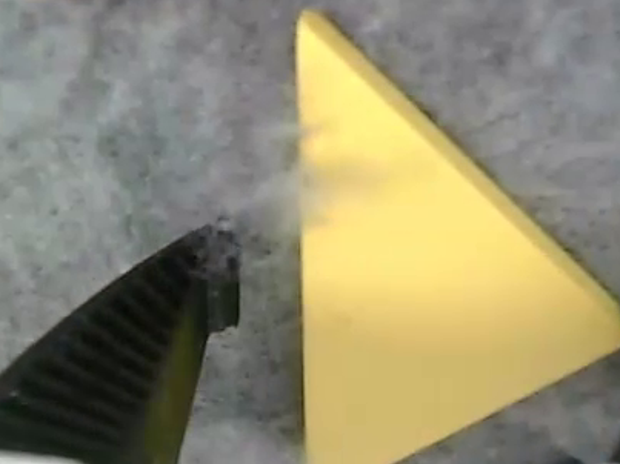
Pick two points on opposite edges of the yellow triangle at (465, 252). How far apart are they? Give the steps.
Physical span ~ 4.0 cm
Opposite edges: (301, 256), (561, 250)
Apparent span = sqrt((561 - 301)**2 + (256 - 250)**2) = 260 px
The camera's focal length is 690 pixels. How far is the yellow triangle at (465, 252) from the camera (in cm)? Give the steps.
Depth = focal length * physical span / apparent span = 690 * 4.0 / 260 = 10.6 cm
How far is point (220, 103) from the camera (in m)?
0.108
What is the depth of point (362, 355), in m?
0.118
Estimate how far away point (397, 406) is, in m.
0.122
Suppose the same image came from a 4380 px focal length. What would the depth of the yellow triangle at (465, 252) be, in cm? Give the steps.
Depth = focal length * physical span / apparent span = 4380 * 4.0 / 260 = 67.4 cm
